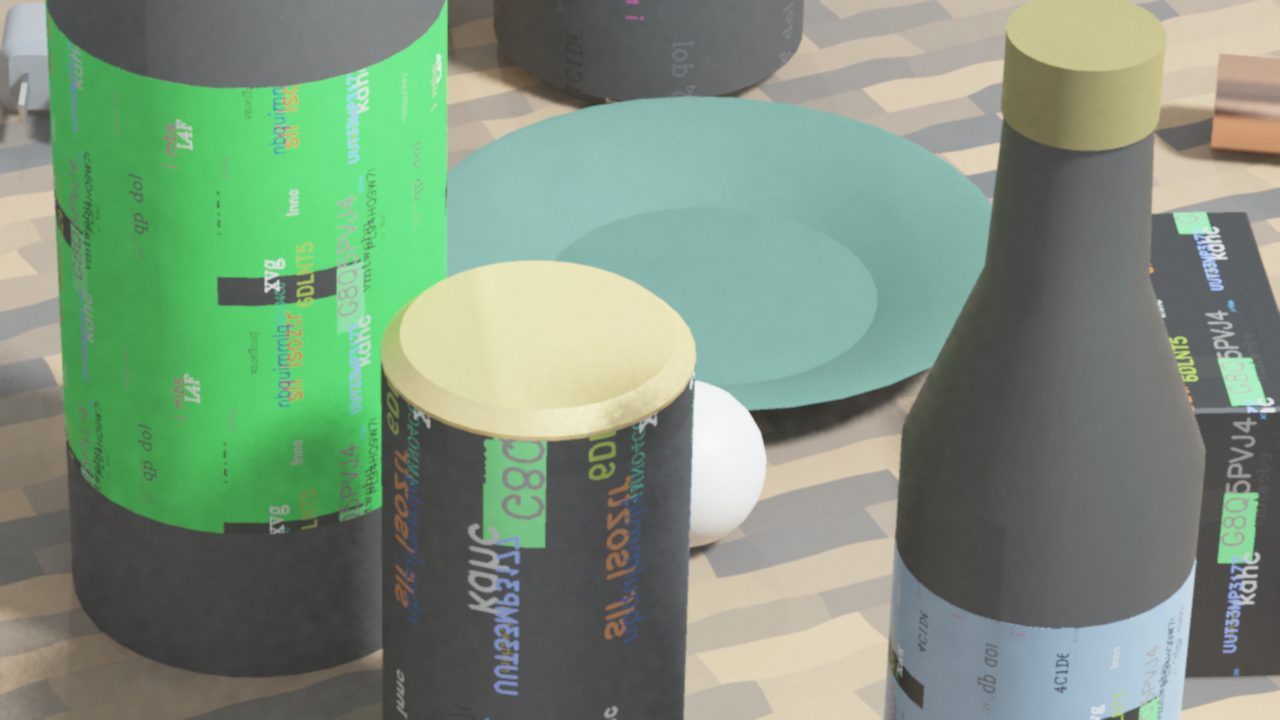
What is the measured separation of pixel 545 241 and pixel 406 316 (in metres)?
0.25

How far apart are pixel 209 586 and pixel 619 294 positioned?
5.35 inches

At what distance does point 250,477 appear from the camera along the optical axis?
1.13m

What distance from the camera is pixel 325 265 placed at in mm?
1103

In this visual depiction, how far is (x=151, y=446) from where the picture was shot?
1130 millimetres

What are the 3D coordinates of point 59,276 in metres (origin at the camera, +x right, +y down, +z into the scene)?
(-0.131, -0.019, 1.140)

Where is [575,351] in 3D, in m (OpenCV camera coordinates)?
(-0.013, -0.002, 1.052)

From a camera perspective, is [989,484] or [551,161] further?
[551,161]

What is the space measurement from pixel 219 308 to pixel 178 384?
2.4 centimetres

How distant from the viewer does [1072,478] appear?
970 millimetres

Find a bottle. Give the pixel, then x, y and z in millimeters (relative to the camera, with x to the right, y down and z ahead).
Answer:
[1054,415], at (79, 11, 967)

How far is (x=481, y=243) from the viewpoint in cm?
129.7

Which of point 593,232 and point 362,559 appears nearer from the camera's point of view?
point 362,559

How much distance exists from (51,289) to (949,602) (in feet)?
1.24

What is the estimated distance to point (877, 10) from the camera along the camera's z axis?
1.43 meters

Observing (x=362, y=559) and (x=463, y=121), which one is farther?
(x=463, y=121)

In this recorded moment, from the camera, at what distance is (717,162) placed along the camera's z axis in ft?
4.39

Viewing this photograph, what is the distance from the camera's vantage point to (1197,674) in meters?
1.17
